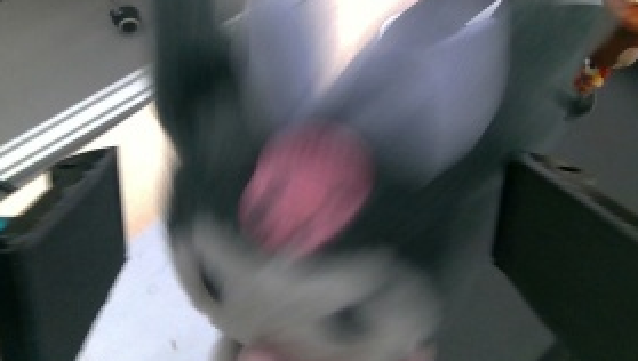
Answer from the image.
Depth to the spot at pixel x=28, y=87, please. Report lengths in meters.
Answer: approximately 1.052 m
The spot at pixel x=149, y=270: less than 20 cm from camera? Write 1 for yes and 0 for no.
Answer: 0
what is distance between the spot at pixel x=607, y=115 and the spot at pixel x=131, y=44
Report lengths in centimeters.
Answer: approximately 103.0 cm
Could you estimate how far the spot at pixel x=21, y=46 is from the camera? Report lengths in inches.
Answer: approximately 43.1 in
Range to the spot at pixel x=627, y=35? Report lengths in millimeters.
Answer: approximately 227 mm
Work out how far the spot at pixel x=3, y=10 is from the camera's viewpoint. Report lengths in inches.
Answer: approximately 44.7 in
